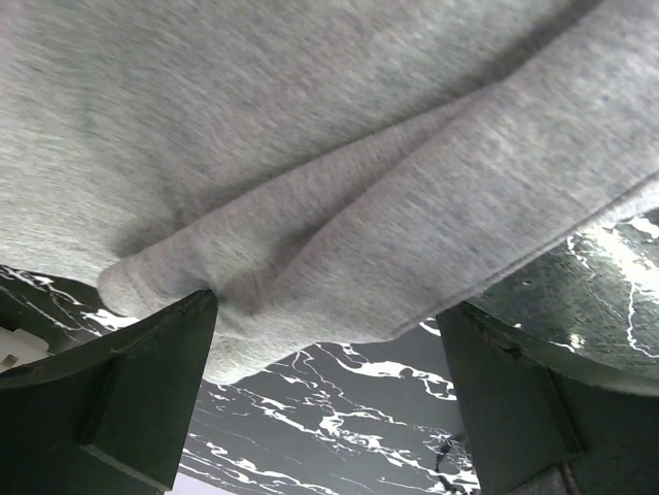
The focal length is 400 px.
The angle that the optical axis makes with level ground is 46 deg.
